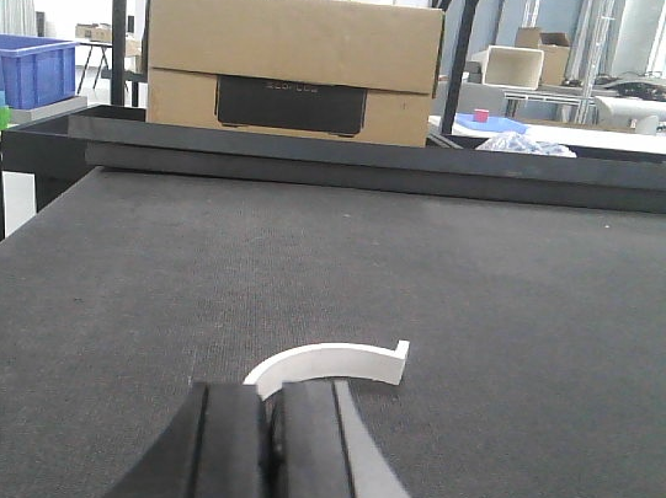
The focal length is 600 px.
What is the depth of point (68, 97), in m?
1.827
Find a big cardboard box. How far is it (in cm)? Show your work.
Position in the image: (289, 63)
Edges: (148, 52), (435, 78)
Span in pixels = sqrt((435 - 148)^2 + (78 - 52)^2) = 288 px
Physical span: about 45.7 cm
Distance = focal length * physical span / span in pixels = 600 * 45.7 / 288 = 95.2 cm
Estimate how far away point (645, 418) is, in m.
0.420
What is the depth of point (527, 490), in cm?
33.9
